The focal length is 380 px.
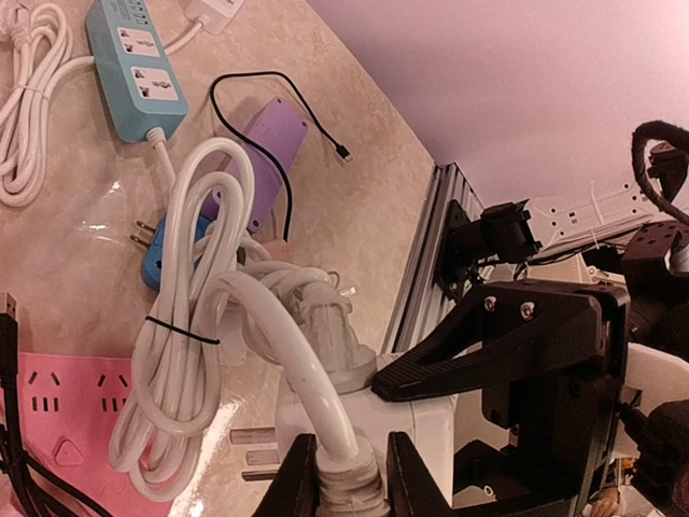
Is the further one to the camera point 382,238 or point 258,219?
point 382,238

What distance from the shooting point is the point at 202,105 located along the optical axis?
322 millimetres

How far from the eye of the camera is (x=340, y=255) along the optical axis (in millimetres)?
409

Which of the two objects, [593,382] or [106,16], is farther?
[106,16]

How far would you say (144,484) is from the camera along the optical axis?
0.156 m

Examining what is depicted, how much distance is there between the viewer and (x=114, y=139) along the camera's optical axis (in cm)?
25.0

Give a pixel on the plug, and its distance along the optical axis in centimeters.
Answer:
(318, 318), 12.6 centimeters

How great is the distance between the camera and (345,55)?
0.550m

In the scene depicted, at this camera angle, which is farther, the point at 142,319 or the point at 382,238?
the point at 382,238

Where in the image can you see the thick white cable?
(296,361)

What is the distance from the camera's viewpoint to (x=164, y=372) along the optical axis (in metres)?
0.149

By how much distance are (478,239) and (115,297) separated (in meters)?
0.488

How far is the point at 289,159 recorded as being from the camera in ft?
1.190

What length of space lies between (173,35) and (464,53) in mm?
463

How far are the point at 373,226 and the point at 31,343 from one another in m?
0.381

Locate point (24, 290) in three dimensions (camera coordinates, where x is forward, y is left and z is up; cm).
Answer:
(17.8, 20.1, -1.9)

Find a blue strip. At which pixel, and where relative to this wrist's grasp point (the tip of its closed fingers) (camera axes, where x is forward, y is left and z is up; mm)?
[135,65], offset (130, 156, 193)

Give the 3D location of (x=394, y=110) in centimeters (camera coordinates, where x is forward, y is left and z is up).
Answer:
(61.6, -8.4, 25.5)

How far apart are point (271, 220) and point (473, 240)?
13.28 inches

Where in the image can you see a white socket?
[425,430]

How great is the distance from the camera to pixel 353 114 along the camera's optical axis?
513 mm
